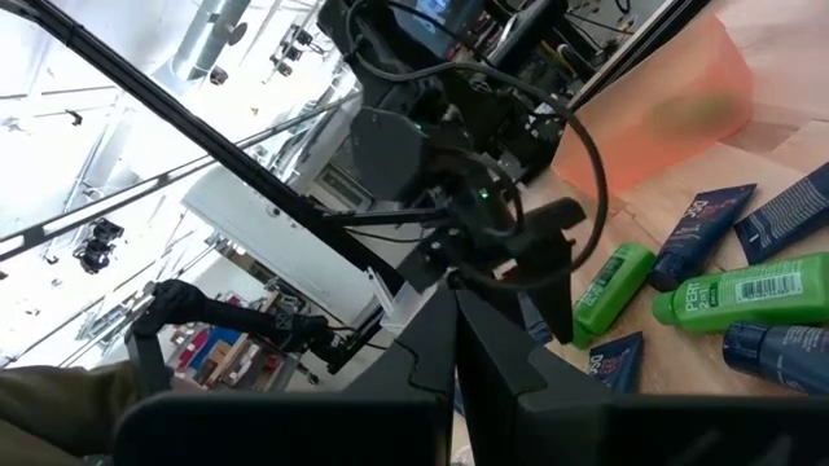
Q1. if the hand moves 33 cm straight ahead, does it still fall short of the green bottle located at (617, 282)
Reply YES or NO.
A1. NO

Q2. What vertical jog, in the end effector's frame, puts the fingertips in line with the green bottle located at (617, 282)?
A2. 10.0 cm down

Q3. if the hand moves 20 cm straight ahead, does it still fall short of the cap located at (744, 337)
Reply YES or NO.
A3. NO

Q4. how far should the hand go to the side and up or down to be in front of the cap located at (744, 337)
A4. 16.6 cm right, then 7.4 cm down

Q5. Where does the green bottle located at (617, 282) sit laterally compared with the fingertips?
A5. 15.4 cm right

